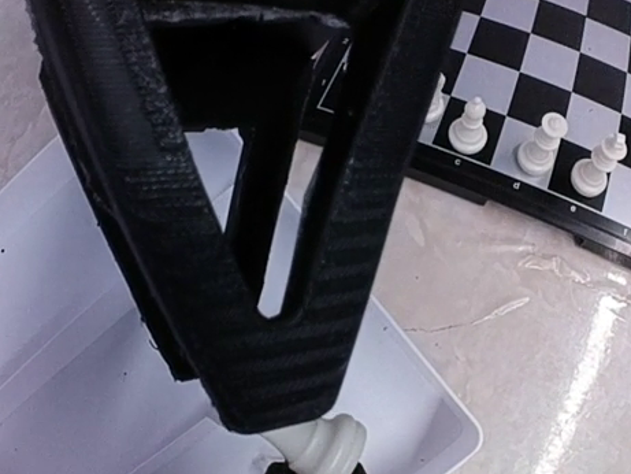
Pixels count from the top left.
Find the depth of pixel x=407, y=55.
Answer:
Its depth is about 60 mm.
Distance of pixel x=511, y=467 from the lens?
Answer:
Somewhere near 202 mm.
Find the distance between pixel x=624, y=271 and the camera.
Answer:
219 mm or so.
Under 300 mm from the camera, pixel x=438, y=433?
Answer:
Yes
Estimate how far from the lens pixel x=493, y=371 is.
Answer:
It's 217 mm away.
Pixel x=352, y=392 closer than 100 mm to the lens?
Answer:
No
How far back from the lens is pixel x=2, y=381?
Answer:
It's 253 mm away.
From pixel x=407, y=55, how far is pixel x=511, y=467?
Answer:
approx 213 mm
